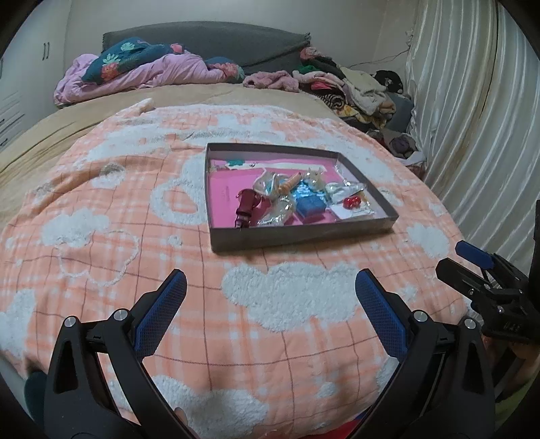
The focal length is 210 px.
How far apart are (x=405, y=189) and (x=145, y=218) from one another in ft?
1.912

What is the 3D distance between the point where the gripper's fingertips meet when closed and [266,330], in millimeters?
98

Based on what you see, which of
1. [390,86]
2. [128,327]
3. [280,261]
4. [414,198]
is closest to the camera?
[128,327]

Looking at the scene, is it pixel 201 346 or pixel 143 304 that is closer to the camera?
pixel 143 304

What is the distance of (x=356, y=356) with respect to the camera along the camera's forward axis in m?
0.174

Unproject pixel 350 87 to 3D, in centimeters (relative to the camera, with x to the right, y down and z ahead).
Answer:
(70.5, -112.1, 147.1)

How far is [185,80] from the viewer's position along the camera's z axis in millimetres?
1128

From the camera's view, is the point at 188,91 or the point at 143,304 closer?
the point at 143,304

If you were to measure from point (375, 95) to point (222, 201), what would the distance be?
6.062 feet

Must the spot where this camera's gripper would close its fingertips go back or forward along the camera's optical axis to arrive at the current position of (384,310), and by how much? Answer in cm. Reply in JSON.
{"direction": "back", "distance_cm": 5.6}

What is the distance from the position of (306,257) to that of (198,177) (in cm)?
22.2

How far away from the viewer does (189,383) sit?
0.434 feet

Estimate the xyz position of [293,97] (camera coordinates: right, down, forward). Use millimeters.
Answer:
(150, -746, 1166)

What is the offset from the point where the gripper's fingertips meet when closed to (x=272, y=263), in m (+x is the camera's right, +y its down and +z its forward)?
(0.004, 0.023, 0.118)

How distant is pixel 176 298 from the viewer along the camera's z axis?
0.311 feet

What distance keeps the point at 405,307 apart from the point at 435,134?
1.956 metres

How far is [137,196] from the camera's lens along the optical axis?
0.278 metres

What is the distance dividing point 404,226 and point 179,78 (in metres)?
1.498

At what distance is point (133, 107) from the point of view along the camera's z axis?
0.565 metres

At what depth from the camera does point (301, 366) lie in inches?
6.41

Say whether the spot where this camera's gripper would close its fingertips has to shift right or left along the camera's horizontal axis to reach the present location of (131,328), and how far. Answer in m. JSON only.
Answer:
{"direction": "left", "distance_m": 0.053}

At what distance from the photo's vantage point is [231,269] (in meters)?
0.228

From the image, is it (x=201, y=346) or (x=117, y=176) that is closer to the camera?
(x=201, y=346)

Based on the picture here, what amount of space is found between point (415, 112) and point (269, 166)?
75.49 inches

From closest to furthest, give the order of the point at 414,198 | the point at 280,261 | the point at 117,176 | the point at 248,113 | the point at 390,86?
1. the point at 280,261
2. the point at 117,176
3. the point at 414,198
4. the point at 248,113
5. the point at 390,86

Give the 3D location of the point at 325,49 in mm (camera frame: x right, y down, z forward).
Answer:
(589, -1755, 1624)

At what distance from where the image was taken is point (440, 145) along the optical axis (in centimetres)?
119.7
